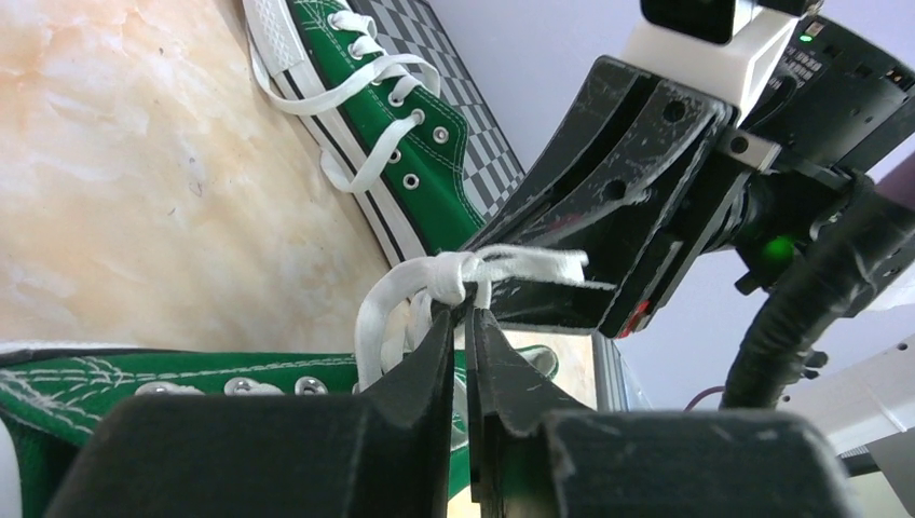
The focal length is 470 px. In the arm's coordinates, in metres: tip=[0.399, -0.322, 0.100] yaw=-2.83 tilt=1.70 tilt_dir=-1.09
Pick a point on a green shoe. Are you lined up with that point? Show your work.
Green shoe: at (65, 380)
Spot straight below the gripper: (465, 319)
Gap right in the picture ~ -0.073 m
Gap up in the picture ~ -0.051 m
Picture right, in the arm's axes = (cos(yaw), sin(yaw)) = (cos(-2.83), sin(-2.83)) = (-0.952, -0.307)
Picture up, in the arm's axes = (-sin(yaw), cos(yaw)) = (0.307, -0.952)
Move = gap right * picture right + gap up * picture up = -0.073 * (-0.952, -0.307) + (-0.051) * (0.307, -0.952) = (0.054, 0.071) m
Target = tip + move = (0.399, -0.322) + (0.054, 0.071) = (0.453, -0.251) m
Distance to move = sqrt(0.054**2 + 0.071**2) = 0.089 m
Lined up (within 0.02 m)? 0.089 >= 0.02, so no
